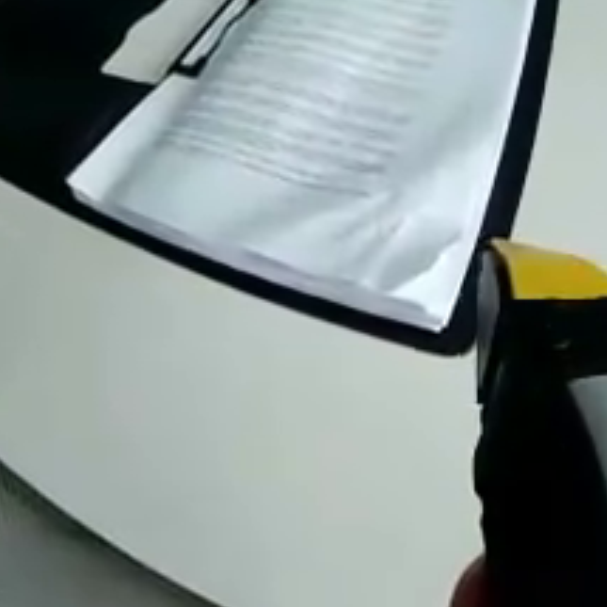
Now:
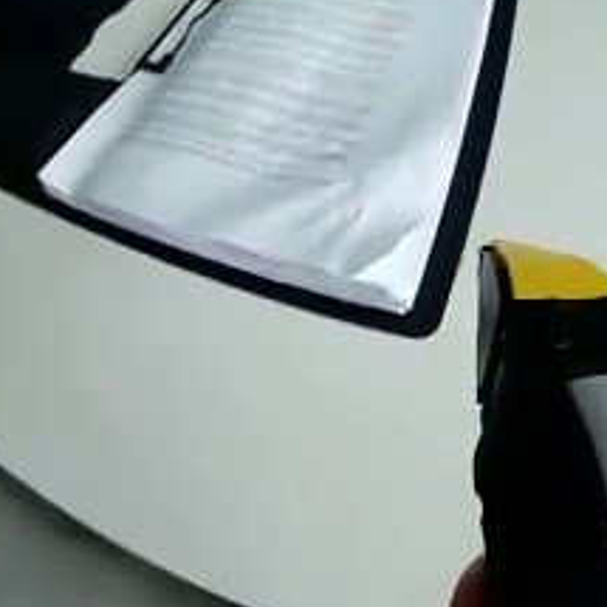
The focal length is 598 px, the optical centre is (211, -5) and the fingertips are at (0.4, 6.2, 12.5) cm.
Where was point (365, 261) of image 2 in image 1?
[402, 277]
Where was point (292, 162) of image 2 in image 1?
[328, 172]
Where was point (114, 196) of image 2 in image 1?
[145, 203]
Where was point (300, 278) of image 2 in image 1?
[334, 292]
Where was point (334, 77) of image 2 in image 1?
[371, 84]
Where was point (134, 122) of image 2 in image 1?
[167, 128]
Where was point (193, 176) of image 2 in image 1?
[227, 184]
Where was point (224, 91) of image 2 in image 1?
[259, 97]
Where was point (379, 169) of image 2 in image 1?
[417, 182]
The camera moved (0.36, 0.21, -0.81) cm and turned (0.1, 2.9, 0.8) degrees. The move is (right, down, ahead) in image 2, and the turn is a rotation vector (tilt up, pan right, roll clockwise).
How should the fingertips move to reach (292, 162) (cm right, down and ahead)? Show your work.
Same point in image 1: (328, 172)
Lens distortion: small
With the camera's turn undone = (328, 172) rotated by (-0.1, -2.9, -0.8) degrees = (299, 170)
Shift in y = 170 - 162 = 8 px, too small to triangulate
Depth ≈ 29.3 cm
Right of the camera ≈ 4.1 cm
Down from the camera ≈ 8.5 cm
From the fingertips = (right, down, depth) - fingertips = (4.1, 8.5, 29.3) - (0.4, 6.2, 12.5) = (3.7, 2.3, 16.8) cm
If I closed now, would that point be between the fingertips? no
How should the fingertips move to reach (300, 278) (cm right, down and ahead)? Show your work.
Same point in image 1: (334, 292)
Lens distortion: too large to triangulate
Depth ≈ 24.2 cm
Right of the camera ≈ 3.9 cm
Down from the camera ≈ 12.5 cm
From the fingertips = (right, down, depth) - fingertips = (3.9, 12.5, 24.2) - (0.4, 6.2, 12.5) = (3.5, 6.3, 11.7) cm
If I closed now, would that point be between the fingertips? no
